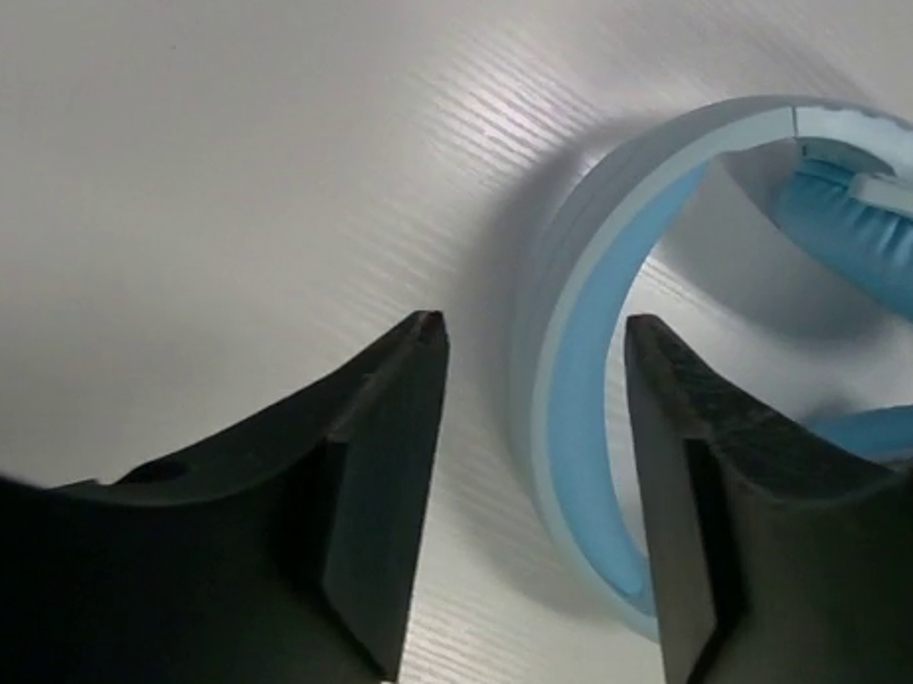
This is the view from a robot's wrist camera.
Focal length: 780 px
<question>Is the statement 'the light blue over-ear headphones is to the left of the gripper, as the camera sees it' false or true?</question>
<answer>false</answer>
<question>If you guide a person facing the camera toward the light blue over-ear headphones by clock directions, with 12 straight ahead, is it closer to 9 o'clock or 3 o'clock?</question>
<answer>9 o'clock</answer>
